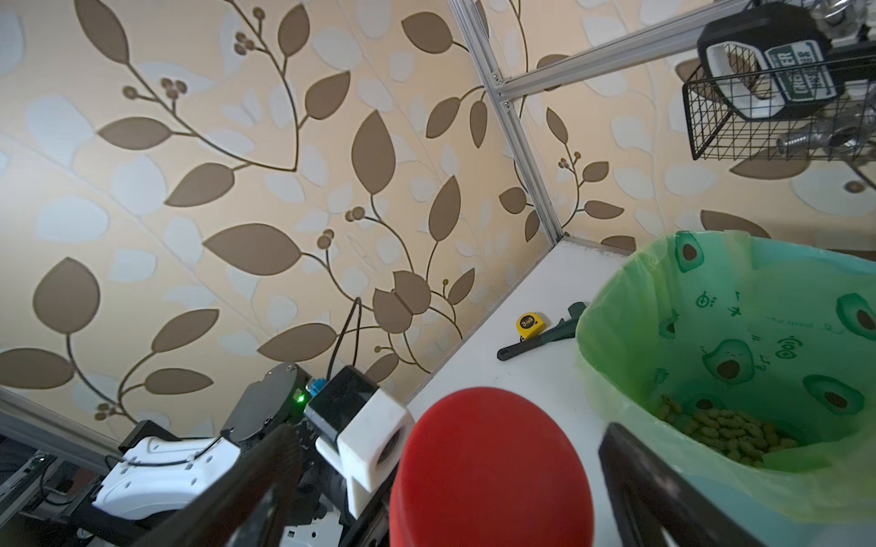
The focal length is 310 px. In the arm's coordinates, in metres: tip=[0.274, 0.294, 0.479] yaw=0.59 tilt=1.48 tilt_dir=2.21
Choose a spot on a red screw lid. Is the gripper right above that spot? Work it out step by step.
Red screw lid: pixel (492, 469)
Where the gripper would land: (471, 466)
Error right in the image ≈ 0.006 m
Error up in the image ≈ 0.000 m
Image right, in the arm's axes = (cos(yaw), sin(yaw)) = (cos(0.59), sin(0.59)) = (0.831, 0.556)
Image up, in the arm's axes = (-sin(yaw), cos(yaw)) = (-0.556, 0.831)
Move = error right × image right + error up × image up = 0.006 × (0.831, 0.556) + 0.000 × (-0.556, 0.831) = (0.005, 0.003) m
Goal = tip + move = (0.274, 0.294) + (0.005, 0.003) = (0.279, 0.297) m
Length of the move = √(0.005² + 0.003²) = 0.006 m
Lined up (within 0.02 m)? 0.006 < 0.02, so yes
